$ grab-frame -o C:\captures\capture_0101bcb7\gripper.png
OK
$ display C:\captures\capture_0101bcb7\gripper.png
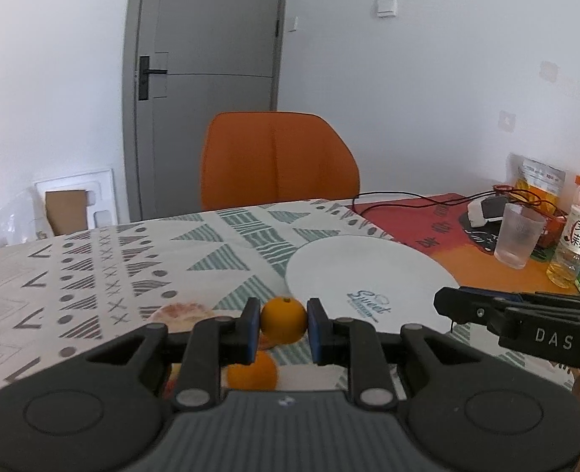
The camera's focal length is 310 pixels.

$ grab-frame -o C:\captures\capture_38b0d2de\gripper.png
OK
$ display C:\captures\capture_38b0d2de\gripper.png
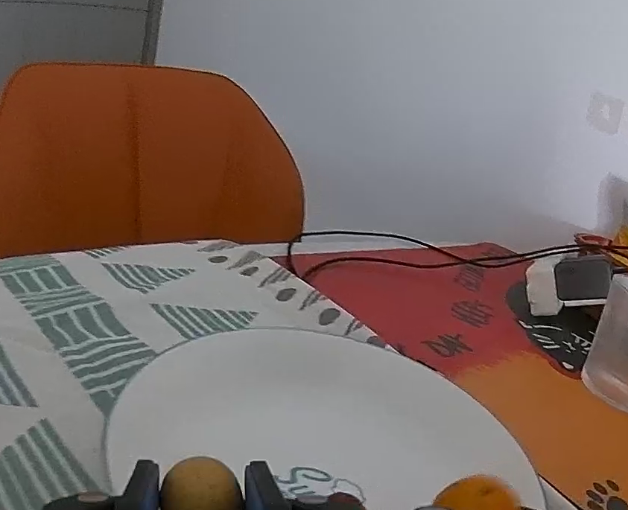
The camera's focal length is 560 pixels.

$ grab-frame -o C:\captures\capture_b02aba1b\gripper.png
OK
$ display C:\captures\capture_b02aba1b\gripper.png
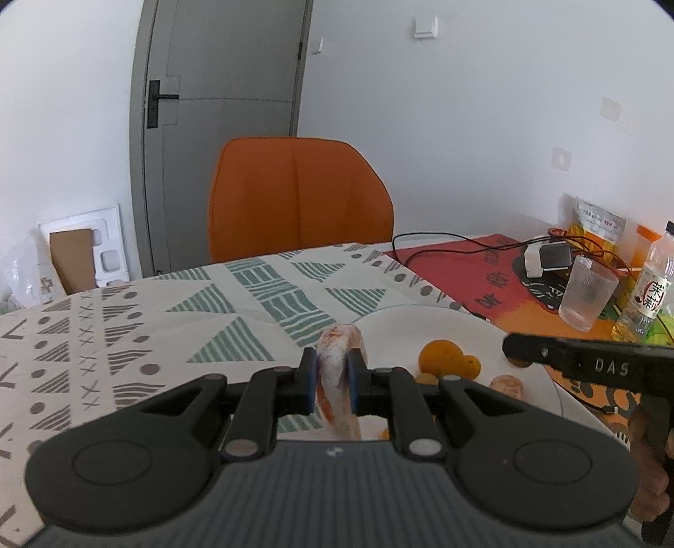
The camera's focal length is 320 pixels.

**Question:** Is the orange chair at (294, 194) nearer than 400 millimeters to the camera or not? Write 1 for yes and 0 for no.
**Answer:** 0

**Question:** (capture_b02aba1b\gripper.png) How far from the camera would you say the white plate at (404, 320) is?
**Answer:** around 302 millimeters

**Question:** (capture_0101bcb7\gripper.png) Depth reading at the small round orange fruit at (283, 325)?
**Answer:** around 129 millimeters

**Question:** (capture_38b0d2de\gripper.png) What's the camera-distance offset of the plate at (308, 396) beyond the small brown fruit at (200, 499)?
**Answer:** around 183 millimeters

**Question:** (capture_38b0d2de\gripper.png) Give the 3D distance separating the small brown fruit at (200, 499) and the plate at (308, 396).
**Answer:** around 186 millimeters

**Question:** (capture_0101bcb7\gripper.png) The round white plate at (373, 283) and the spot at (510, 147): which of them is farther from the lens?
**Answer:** the spot at (510, 147)

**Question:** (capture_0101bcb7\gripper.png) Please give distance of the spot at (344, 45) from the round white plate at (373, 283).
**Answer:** around 1192 millimeters

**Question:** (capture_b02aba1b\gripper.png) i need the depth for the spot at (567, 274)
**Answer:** around 541 millimeters

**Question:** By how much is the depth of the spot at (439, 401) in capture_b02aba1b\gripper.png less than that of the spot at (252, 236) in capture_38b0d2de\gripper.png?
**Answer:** 707 millimeters

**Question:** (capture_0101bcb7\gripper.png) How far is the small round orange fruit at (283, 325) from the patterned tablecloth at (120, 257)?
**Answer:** around 346 millimeters

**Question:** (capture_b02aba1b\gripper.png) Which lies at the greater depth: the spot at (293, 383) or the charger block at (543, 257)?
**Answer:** the charger block at (543, 257)

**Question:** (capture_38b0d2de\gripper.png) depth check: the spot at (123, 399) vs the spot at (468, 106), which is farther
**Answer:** the spot at (468, 106)

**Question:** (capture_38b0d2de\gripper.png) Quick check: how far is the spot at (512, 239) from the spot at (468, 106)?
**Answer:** around 229 millimeters

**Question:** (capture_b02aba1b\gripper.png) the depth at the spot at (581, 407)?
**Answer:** around 227 millimeters

